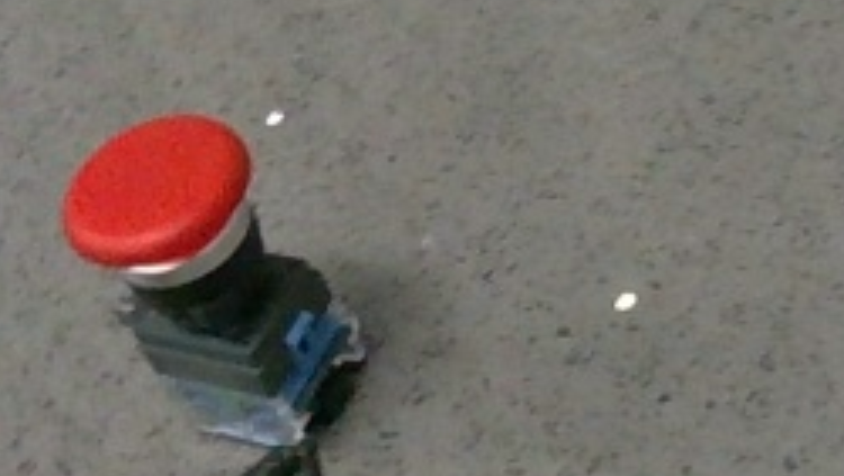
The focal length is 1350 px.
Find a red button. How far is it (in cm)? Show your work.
Pixel: (160, 187)
Edges: (76, 246), (237, 140)
Size in the image = √((237 − 76)² + (246 − 140)²) = 193 px
Actual size ≈ 3.7 cm
Distance from the camera = focal length × actual size / size in the image = 1350 × 3.7 / 193 = 25.9 cm
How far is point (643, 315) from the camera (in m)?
0.321
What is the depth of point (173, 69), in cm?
41.8
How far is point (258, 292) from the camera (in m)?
0.283
